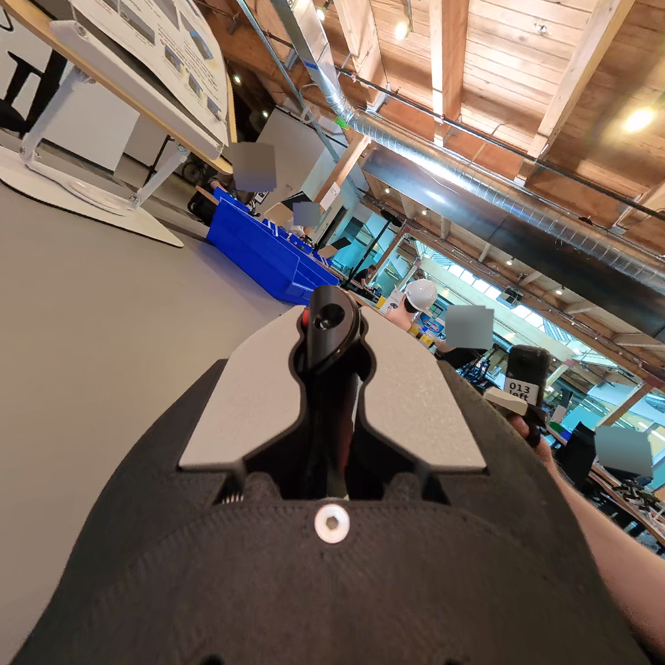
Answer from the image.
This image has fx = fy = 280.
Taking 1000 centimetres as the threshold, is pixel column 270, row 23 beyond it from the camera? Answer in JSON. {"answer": false}
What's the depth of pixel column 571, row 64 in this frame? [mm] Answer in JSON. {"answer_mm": 2080}
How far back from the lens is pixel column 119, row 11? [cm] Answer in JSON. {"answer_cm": 34.2}
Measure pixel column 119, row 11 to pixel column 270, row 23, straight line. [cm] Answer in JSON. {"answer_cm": 580.7}
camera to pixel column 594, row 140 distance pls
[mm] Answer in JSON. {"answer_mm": 2908}
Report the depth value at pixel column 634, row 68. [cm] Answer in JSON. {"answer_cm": 219.1}
